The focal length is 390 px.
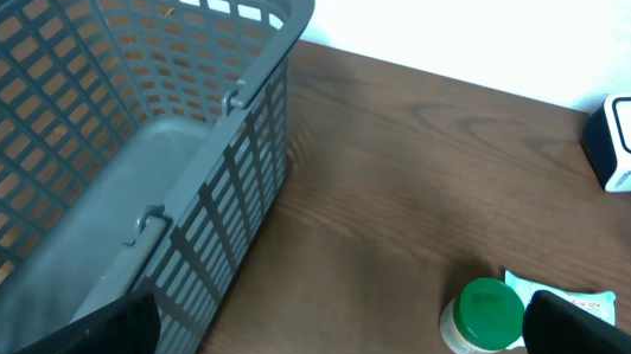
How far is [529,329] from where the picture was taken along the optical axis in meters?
0.09

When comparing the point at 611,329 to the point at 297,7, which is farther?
the point at 297,7

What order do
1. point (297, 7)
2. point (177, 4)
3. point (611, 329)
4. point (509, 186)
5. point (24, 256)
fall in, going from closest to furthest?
point (611, 329) < point (297, 7) < point (177, 4) < point (24, 256) < point (509, 186)

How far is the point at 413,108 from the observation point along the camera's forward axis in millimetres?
624

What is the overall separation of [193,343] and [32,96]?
0.30m

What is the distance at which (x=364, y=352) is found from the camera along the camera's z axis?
429mm

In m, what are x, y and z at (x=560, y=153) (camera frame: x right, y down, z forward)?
(0.377, -0.036, 0.567)

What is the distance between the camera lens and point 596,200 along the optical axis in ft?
1.71

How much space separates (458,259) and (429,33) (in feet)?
1.20

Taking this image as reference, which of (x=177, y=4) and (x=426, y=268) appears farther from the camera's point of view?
(x=426, y=268)

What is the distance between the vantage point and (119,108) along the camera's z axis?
0.52 m

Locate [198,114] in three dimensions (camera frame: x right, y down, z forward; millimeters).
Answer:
(-163, -89, 552)

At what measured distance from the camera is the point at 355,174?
55.8 centimetres

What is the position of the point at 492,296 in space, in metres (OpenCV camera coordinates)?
(0.177, 0.120, 0.374)

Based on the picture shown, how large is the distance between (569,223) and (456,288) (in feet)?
0.64

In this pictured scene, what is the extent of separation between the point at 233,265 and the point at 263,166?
0.12 m

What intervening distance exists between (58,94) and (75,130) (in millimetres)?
48

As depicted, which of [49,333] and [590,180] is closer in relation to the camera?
[49,333]

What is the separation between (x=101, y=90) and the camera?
48.3 centimetres

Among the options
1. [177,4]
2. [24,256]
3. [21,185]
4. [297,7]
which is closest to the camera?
[297,7]

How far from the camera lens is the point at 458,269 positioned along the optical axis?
476 mm

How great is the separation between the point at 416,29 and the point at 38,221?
590 mm

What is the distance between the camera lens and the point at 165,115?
570mm
